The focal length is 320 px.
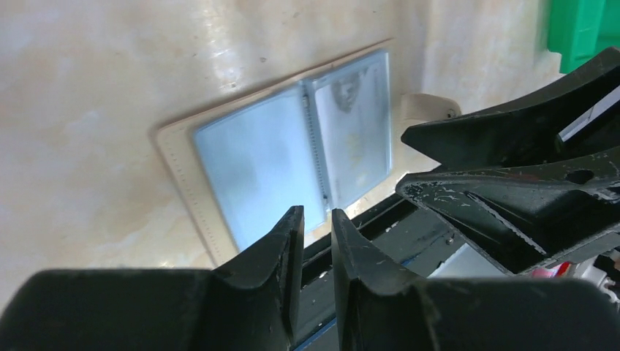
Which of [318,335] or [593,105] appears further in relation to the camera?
[318,335]

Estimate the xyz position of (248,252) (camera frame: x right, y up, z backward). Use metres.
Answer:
(-0.019, -0.022, -0.091)

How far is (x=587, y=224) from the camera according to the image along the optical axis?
14.5 cm

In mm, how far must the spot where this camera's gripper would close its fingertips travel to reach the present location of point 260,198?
47

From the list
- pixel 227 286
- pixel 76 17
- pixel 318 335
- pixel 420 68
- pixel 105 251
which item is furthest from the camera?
pixel 318 335

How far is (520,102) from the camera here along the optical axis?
187 millimetres

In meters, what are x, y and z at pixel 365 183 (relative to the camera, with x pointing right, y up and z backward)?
(0.038, -0.006, -0.236)

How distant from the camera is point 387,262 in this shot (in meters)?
0.08

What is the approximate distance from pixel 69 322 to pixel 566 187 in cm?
17.2

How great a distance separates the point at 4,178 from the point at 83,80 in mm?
45

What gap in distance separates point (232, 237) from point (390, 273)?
5.18 inches

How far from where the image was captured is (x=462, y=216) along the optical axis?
6.91 inches

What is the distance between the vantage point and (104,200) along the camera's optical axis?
0.14 metres

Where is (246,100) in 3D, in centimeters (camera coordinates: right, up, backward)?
(-3.5, 3.8, -15.9)

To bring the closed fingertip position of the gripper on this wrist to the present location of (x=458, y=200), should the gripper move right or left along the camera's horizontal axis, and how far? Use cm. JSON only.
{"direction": "right", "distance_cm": 7.7}

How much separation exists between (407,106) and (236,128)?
14.2cm

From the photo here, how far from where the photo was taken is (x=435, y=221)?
1.116ft

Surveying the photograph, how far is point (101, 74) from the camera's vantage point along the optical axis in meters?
0.12

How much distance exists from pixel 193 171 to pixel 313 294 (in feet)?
0.50

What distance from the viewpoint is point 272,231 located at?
11.0 cm

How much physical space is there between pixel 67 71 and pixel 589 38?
1.395ft

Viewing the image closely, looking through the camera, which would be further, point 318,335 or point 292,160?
point 318,335

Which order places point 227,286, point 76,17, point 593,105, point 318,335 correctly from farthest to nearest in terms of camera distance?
point 318,335 → point 593,105 → point 76,17 → point 227,286

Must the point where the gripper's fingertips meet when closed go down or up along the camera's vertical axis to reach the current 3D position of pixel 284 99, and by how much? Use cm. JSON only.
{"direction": "up", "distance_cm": 5.9}

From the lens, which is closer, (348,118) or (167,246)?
(167,246)

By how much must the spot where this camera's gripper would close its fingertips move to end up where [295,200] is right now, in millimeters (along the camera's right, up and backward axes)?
(-13, 4, -50)

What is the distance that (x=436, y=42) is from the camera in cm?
23.5
